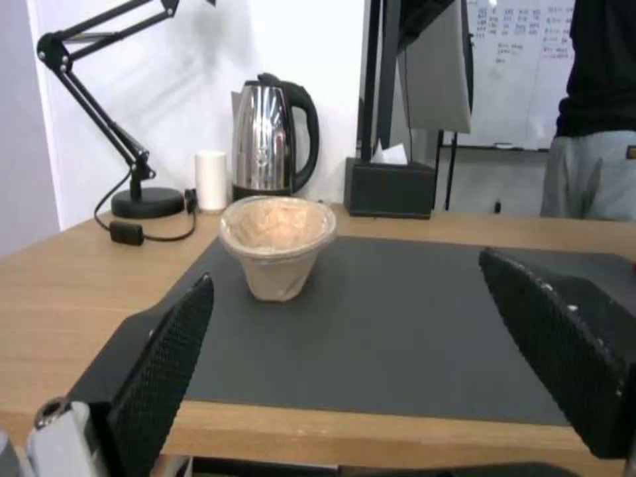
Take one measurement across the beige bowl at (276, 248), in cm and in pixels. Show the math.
Actual size ~ 9.9 cm
Endpoints: (225, 246), (319, 251)
Size in the image = sqrt((319 - 225)**2 + (251 - 246)**2) = 94 px
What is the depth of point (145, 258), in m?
0.473
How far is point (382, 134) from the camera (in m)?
0.953
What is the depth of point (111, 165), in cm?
89.1
